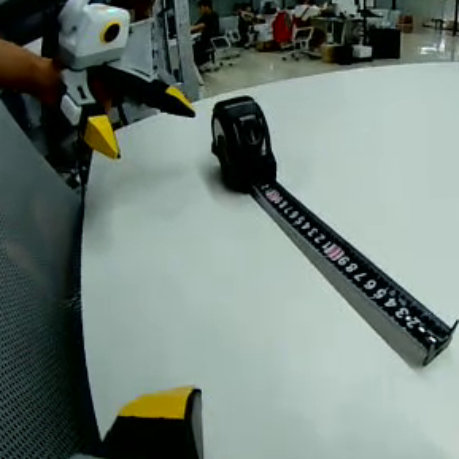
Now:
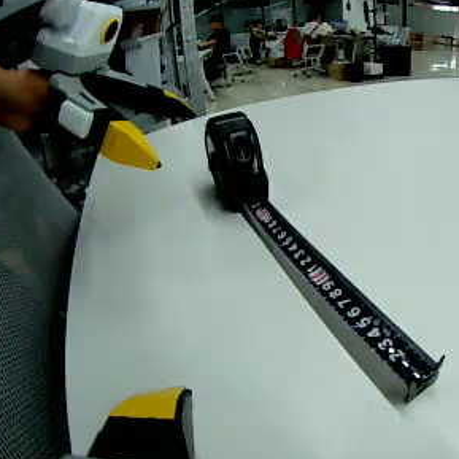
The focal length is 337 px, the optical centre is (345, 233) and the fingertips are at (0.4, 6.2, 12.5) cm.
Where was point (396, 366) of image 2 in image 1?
[413, 331]
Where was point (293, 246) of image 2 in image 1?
[306, 225]
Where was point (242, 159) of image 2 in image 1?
[252, 142]
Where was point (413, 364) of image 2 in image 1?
[429, 329]
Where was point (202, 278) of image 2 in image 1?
[217, 258]
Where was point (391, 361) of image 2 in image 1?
[409, 327]
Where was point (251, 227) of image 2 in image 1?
[262, 208]
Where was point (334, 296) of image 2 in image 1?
[350, 270]
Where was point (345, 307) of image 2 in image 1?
[362, 280]
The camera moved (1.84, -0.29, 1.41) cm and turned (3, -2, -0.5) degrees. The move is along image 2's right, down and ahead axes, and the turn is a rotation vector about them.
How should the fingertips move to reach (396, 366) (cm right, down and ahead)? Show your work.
Match in image 1: (413, 331)
Lens distortion: small
Without the rotation = (413, 331) rotated by (-3, 2, 0.5) degrees = (426, 352)
Shift in x = 426 − 396 = 30 px
Pixels from centre = 426 − 345 = 81 px
Depth = (focal length × move right − pixels from centre × move ahead) ÷ shift = (337 × 1.84 − 81 × 1.41) ÷ 30 = (620.08 − 114.21) ÷ 30 = 505.87 ÷ 30 = 16.9 cm
Right of the camera ≈ 2.7 cm
Down from the camera ≈ 7.1 cm
From the fingertips = (right, down, depth) − fingertips = (2.7, 7.1, 16.9) − (0.4, 6.2, 12.5) = (2.3, 0.9, 4.4) cm
Between the fingers? no
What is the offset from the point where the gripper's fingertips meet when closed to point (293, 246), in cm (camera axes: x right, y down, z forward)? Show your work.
Match in image 1: (306, 225)
Lens distortion: small
Without the rotation = (306, 225) rotated by (-3, 2, 0.5) degrees = (318, 242)
Shift in x = 318 − 293 = 25 px
Pixels from centre = 318 − 345 = -27 px
Depth = (focal length × move right − pixels from centre × move ahead) ÷ shift = (337 × 1.84 − (-27) × 1.41) ÷ 25 = (620.08 − (-38.07)) ÷ 25 = 658.15 ÷ 25 = 26.3 cm
Right of the camera = (x − centre x) × depth ÷ focal length = (293 − 345) × 26.3 ÷ 337 = -4.1 cm
Down from the camera = (y − centre y) × depth ÷ focal length = (246 − 233) × 26.3 ÷ 337 = 1.0 cm
From the fingertips = (right, down, depth) − fingertips = (-4.1, 1.0, 26.3) − (0.4, 6.2, 12.5) = (-4.5, -5.2, 13.8) cm
Between the fingers? no
